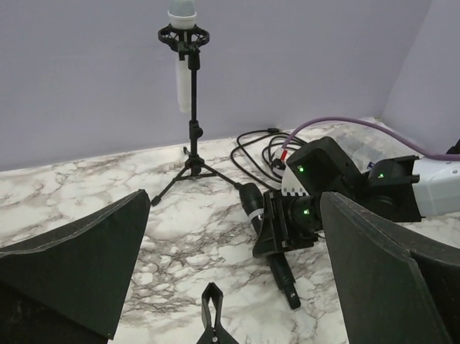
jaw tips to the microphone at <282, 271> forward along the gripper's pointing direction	101 mm
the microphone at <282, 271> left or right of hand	Right
